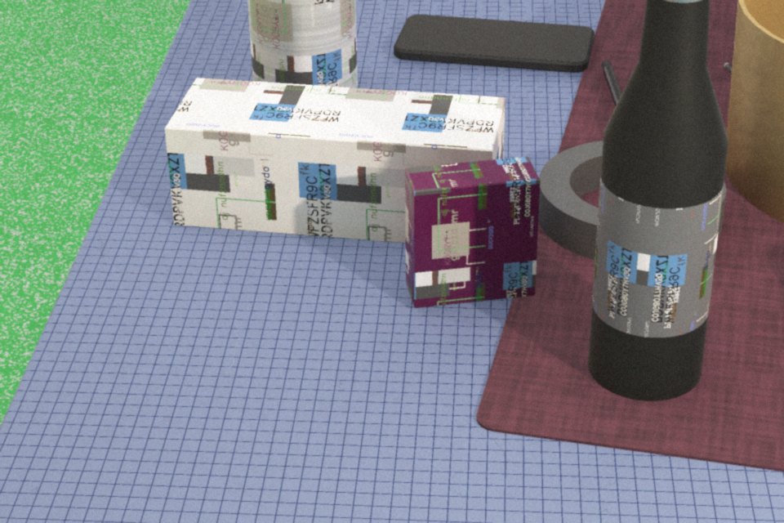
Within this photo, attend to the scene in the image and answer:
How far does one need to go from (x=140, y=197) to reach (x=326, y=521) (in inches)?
13.18

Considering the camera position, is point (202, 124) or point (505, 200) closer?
point (505, 200)

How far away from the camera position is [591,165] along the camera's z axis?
98.7cm

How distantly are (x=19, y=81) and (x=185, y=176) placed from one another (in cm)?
185.8

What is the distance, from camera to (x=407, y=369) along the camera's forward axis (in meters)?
0.840

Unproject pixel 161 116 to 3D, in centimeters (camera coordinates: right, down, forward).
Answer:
(-16.1, -10.1, 109.7)

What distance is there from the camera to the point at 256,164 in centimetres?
93.7

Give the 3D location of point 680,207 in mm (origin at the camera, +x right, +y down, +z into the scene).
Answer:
(138, -26, 751)

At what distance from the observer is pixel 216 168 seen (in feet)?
3.095

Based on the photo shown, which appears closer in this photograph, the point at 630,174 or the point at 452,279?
the point at 630,174

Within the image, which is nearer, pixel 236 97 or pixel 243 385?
pixel 243 385

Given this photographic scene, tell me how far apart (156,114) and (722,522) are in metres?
0.534

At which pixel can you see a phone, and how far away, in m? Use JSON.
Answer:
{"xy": [495, 43], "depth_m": 1.170}

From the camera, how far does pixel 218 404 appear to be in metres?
0.817

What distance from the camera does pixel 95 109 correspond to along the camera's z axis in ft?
8.598

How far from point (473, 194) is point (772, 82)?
20.8cm

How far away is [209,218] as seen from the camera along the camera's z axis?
37.92 inches

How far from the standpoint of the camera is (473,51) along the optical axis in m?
1.158
